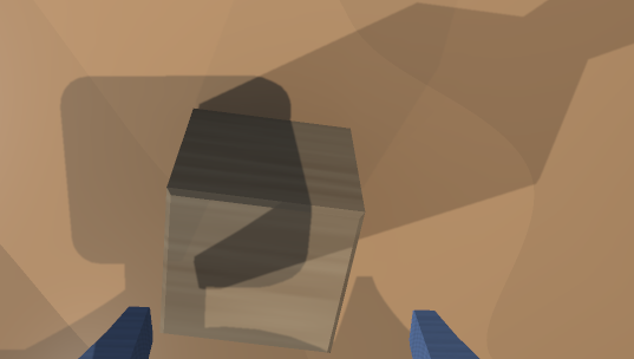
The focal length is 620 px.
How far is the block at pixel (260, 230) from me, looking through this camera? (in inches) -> 4.5
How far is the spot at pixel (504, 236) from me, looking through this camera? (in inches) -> 6.3
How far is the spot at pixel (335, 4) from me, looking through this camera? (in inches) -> 5.1
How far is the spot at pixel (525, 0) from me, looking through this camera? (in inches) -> 5.1
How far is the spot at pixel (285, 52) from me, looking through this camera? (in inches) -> 5.3
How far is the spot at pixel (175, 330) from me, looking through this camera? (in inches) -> 5.0
